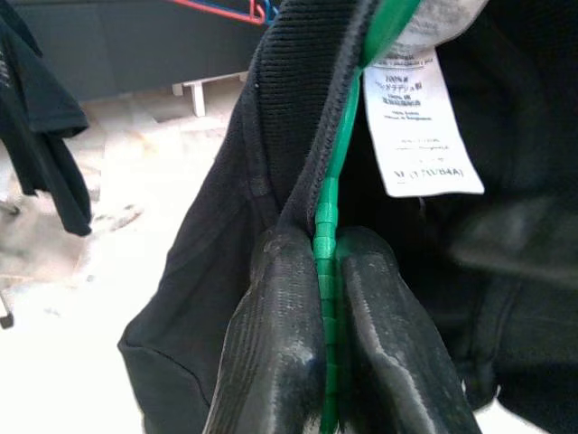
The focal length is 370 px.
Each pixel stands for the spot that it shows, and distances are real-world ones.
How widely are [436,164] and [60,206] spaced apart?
1.02 m

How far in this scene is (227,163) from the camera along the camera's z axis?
0.12m

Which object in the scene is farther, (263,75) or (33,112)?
(33,112)

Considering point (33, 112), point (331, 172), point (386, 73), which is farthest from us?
point (33, 112)

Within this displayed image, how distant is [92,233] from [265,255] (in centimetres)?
112.3

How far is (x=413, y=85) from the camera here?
12.5 cm

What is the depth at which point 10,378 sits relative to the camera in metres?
0.80

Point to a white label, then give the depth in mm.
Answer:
(424, 126), 124 mm

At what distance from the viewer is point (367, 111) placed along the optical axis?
0.12 metres

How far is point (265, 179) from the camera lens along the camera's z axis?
0.382 ft

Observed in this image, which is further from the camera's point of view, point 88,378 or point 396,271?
point 88,378

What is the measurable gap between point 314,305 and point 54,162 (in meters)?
0.97

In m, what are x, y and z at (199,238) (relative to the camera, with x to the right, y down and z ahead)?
(-0.035, 0.007, 0.134)

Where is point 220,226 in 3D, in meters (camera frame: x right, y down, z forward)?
(-0.026, 0.003, 0.130)

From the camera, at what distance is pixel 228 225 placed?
129 mm

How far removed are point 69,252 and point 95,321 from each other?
0.23 meters

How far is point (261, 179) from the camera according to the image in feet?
0.38

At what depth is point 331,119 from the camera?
8.2cm
